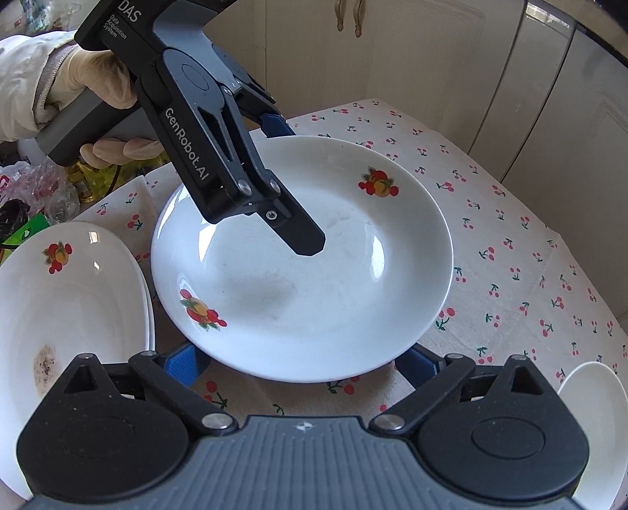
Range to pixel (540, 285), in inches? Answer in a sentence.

Looking through the camera, pixel (540, 285) is about 7.2 in away.

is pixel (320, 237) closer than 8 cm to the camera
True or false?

false

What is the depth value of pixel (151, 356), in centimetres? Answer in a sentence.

The distance between the lens and pixel (151, 356) is 8.6 cm.

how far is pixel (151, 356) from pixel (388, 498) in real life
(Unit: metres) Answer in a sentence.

Between pixel (388, 498) and pixel (151, 356), the distance is 0.084 m.

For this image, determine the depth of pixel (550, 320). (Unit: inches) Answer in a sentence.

From the lens, pixel (550, 320) is about 6.6 in away.

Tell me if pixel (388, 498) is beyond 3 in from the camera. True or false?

false

